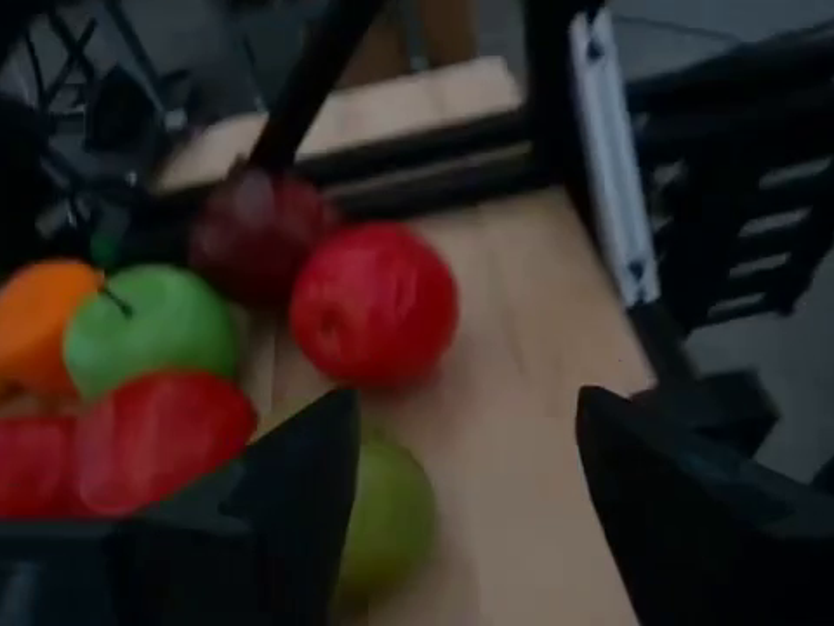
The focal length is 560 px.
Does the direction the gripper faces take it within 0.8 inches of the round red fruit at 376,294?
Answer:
No.
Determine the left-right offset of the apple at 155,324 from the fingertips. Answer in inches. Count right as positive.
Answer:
-5.7
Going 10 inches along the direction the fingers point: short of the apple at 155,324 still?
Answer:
No.
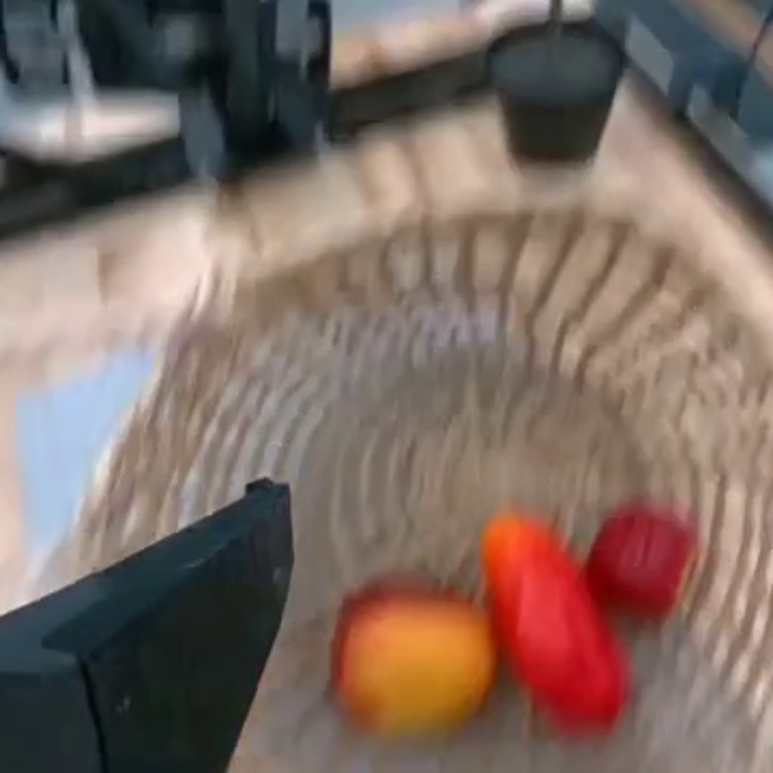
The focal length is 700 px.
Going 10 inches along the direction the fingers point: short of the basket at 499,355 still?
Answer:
Yes.
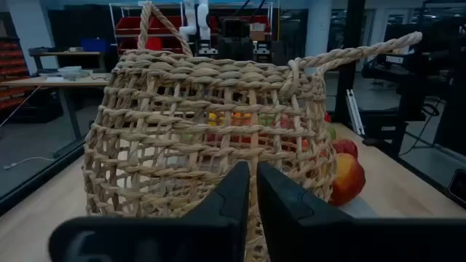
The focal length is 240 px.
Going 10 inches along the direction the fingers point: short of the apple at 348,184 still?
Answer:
No.
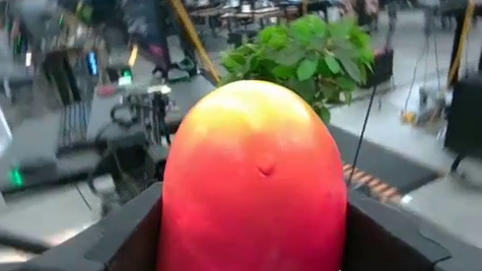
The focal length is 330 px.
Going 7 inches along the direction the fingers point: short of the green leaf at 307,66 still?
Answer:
Yes.
